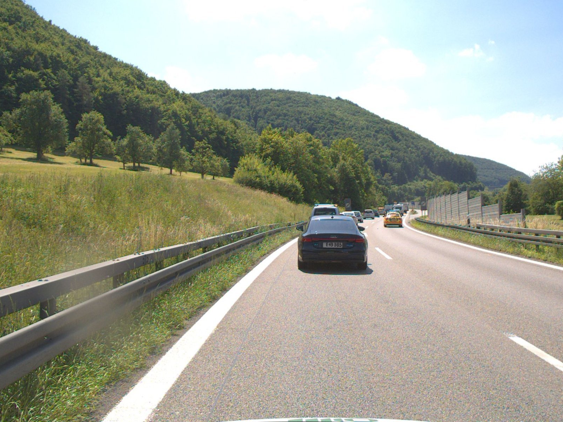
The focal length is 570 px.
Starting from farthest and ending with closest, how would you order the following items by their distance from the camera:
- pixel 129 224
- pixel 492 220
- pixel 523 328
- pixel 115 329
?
pixel 492 220 > pixel 129 224 > pixel 523 328 > pixel 115 329

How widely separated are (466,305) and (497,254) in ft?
39.1

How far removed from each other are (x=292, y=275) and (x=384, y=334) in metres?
6.79

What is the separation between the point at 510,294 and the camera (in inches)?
424

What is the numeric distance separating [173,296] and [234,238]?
8378mm

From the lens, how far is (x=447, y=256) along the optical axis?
65.7ft

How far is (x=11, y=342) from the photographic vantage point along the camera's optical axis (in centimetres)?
369

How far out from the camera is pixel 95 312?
17.4ft

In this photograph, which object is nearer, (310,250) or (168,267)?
(168,267)

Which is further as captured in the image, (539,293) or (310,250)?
(310,250)

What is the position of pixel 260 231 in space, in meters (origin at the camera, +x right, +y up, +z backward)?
(-0.81, -0.79, -22.40)

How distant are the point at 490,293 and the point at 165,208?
16.6 meters

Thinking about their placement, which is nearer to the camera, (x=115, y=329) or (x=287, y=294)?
(x=115, y=329)

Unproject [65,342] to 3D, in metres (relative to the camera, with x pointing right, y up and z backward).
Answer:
(-1.71, -1.00, -4.58)

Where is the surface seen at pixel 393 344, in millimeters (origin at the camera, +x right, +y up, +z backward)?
(1327, -1506, -6690)

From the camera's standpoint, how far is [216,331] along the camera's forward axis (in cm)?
740

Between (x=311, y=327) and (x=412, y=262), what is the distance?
34.5 ft

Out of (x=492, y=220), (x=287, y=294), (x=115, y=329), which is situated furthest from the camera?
(x=492, y=220)

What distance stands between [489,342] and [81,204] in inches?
639

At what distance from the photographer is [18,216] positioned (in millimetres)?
15966

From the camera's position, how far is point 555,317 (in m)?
8.44

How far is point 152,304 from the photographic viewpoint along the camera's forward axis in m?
7.29

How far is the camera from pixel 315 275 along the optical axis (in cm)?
1387
